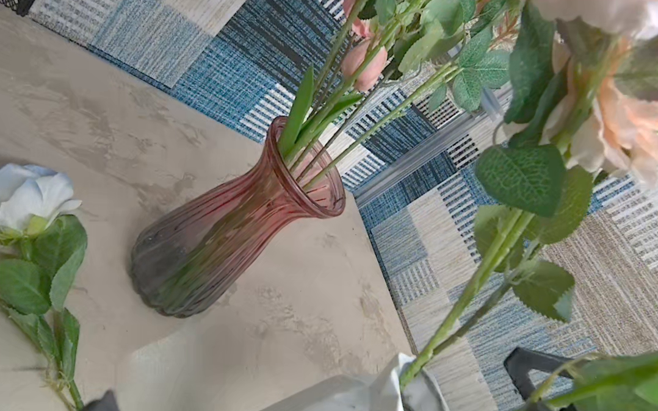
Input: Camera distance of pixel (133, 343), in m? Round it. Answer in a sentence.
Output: Pixel (133, 343) sits 0.39 m from the camera.
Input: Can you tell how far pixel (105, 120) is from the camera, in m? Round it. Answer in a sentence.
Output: Pixel (105, 120) has a depth from the camera of 0.50 m.
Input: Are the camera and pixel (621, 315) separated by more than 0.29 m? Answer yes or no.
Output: yes
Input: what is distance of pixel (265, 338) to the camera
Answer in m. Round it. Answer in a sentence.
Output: The camera is separated from pixel (265, 338) by 0.53 m.
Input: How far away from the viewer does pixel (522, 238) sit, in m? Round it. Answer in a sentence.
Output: The scene depth at pixel (522, 238) is 0.25 m.
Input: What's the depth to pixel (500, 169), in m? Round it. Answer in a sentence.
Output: The scene depth at pixel (500, 169) is 0.17 m.
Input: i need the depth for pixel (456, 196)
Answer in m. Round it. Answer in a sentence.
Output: From the viewpoint of this photo, pixel (456, 196) is 0.94 m away.
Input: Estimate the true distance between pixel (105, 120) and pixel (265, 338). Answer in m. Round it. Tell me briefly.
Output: Straight-line distance, pixel (105, 120) to pixel (265, 338): 0.32 m.
